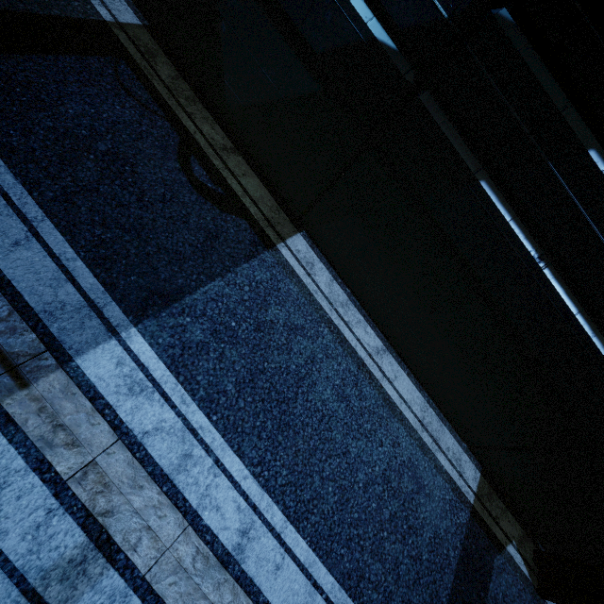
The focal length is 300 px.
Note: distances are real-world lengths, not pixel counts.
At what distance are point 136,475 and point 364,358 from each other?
401 centimetres

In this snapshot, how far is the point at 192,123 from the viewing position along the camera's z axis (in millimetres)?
5660

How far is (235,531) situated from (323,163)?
5522 mm

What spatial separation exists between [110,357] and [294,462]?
9.31ft

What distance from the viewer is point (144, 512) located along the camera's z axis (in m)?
3.25

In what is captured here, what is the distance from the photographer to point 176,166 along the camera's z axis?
5.12m

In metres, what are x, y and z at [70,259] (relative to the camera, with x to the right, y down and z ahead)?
(-2.89, -0.54, 3.77)

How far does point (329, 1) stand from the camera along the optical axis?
3814 mm

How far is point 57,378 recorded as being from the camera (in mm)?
3270

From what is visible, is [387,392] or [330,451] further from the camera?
[387,392]

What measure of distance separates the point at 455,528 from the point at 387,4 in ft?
26.3

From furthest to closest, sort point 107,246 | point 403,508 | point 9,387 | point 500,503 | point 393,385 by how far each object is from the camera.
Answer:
1. point 500,503
2. point 393,385
3. point 403,508
4. point 107,246
5. point 9,387

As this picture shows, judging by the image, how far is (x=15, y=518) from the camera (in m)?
2.77

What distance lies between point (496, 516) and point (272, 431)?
539 centimetres

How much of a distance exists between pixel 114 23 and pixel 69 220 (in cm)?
438

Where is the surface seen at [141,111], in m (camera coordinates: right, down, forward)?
(-2.74, -3.24, 5.14)

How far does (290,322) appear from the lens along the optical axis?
5.20 m

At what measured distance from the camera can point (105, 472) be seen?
321cm

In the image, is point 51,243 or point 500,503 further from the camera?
point 500,503

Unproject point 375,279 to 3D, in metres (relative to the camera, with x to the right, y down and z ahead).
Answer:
(1.39, -0.42, 5.75)

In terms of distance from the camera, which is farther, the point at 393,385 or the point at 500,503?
the point at 500,503

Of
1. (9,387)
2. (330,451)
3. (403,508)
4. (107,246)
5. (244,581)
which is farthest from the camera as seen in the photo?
(403,508)

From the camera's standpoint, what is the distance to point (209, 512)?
360 cm
